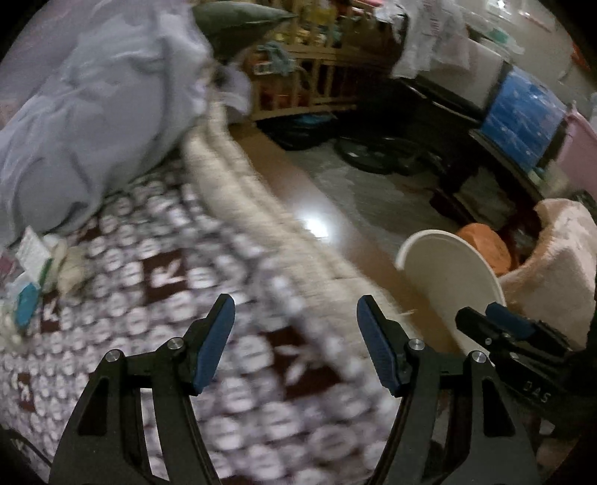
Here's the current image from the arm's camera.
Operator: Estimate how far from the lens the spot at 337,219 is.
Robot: The spot at 337,219 sits about 244mm away.
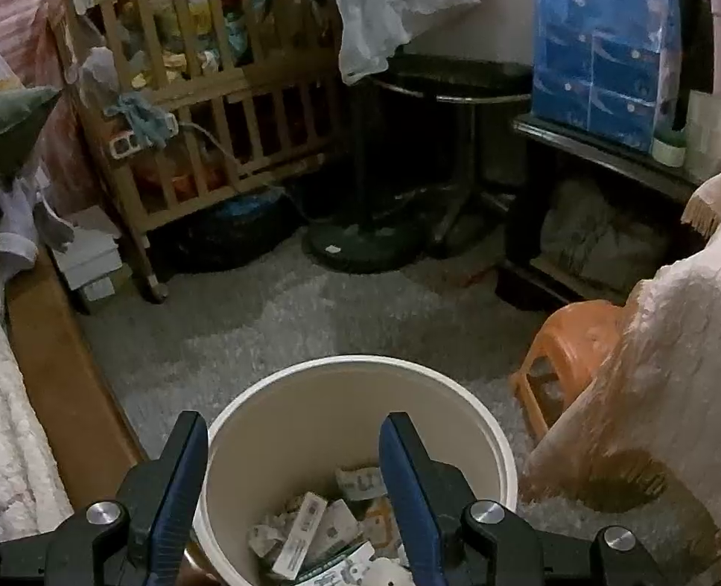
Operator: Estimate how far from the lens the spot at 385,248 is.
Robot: The spot at 385,248 sits about 1246mm away.
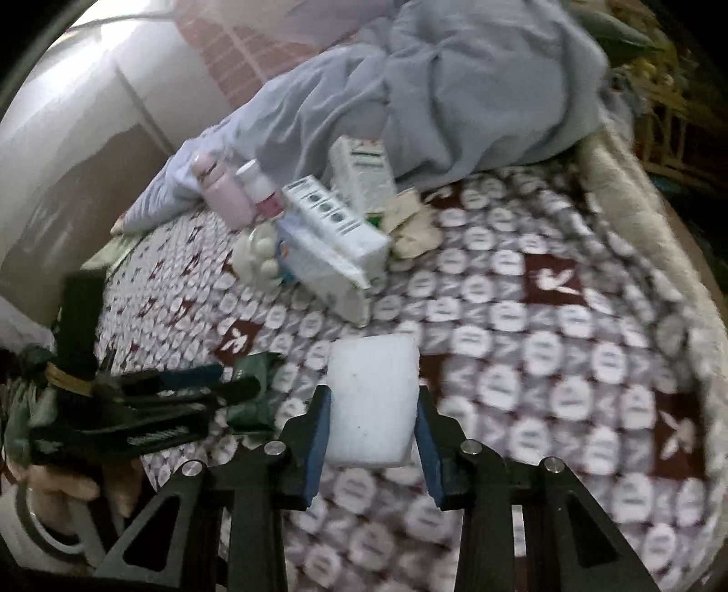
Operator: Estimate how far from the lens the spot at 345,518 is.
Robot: The spot at 345,518 sits about 135mm away.
